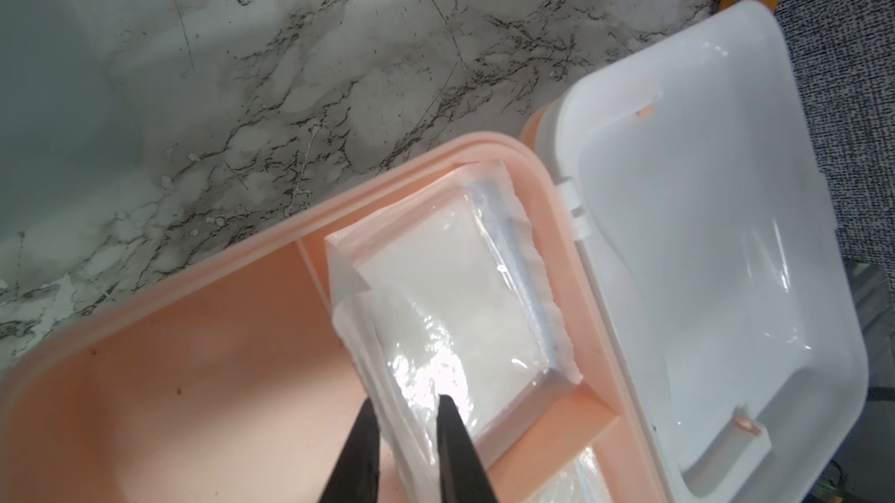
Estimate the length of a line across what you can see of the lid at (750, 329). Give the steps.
Actual span ≈ 19.5 cm
Edge pixels: (642, 50), (811, 484)
Span in pixels = √((811 − 642)² + (484 − 50)²) = 466 px
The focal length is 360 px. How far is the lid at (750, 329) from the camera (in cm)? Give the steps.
Depth = focal length × actual span ÷ span in pixels = 360 × 19.5 ÷ 466 = 15.1 cm
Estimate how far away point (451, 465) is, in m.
0.070
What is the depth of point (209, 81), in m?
0.197
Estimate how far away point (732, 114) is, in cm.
17.5
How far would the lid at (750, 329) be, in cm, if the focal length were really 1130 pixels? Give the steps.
Depth = focal length × actual span ÷ span in pixels = 1130 × 19.5 ÷ 466 = 47.3 cm
